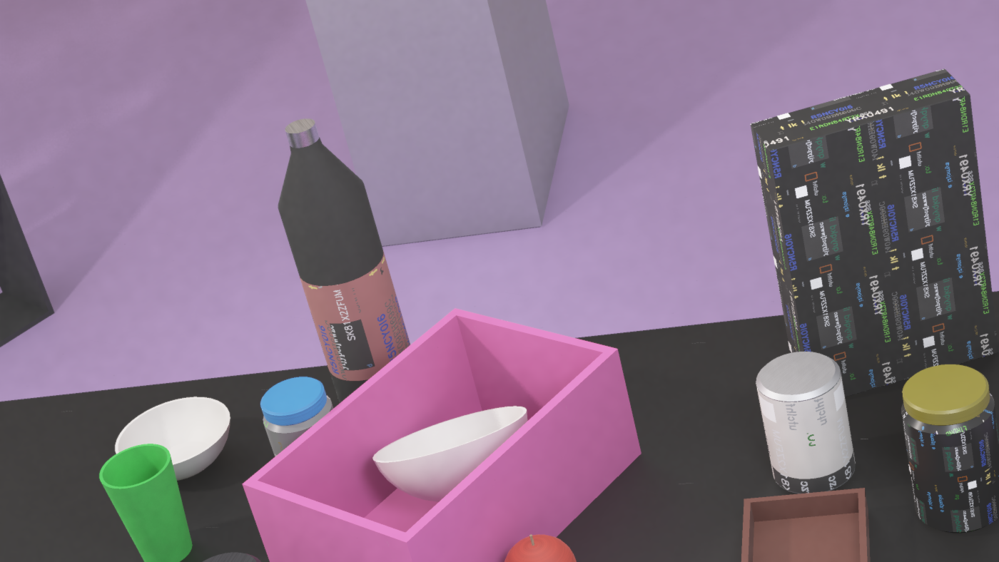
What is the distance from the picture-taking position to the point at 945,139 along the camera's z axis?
178.0 centimetres

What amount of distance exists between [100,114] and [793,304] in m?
2.879

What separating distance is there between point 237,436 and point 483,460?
376mm

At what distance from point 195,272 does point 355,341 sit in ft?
5.752

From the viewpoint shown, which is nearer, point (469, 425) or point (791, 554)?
point (791, 554)

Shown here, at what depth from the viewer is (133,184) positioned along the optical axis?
161.36 inches

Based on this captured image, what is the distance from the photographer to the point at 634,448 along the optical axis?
6.163 feet

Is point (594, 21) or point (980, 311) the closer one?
point (980, 311)

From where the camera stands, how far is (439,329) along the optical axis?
75.91 inches

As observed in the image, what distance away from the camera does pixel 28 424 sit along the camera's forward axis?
218.0 centimetres

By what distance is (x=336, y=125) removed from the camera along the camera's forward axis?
13.535 feet

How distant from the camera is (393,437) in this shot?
6.249ft

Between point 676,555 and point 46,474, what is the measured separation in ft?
2.339

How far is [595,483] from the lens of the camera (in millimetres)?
1841

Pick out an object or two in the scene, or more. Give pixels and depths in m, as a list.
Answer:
- box (880,230): 1.813 m
- bottle (340,262): 1.962 m

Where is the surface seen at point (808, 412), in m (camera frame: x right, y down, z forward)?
(0.267, 0.114, 1.729)

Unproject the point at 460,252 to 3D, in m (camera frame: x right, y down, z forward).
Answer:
(-0.069, -0.050, 3.553)
